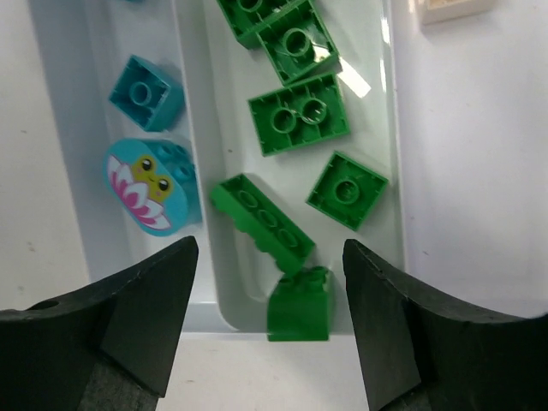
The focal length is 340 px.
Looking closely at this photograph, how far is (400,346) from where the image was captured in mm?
79

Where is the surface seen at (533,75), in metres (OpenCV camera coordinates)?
(0.126, -0.064, 0.166)

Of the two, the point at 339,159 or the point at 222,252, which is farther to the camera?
the point at 222,252

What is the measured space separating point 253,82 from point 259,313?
139mm

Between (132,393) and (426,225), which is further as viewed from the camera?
(426,225)

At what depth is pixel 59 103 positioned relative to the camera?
19.3cm

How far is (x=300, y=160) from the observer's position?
200 millimetres

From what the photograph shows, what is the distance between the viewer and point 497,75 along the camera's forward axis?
169 millimetres

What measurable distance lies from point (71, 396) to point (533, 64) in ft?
0.730

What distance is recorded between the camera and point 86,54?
214 millimetres

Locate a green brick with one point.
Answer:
(300,304)

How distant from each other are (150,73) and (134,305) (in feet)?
0.503

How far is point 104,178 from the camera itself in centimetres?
19.9

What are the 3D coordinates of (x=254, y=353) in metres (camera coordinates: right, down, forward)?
(-0.018, 0.105, 0.236)

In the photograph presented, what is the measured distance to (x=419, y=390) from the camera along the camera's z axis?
0.070 m

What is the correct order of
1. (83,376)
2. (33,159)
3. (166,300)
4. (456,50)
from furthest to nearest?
(33,159)
(456,50)
(166,300)
(83,376)

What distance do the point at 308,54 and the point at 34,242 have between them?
0.833 feet

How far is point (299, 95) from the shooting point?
0.571 ft
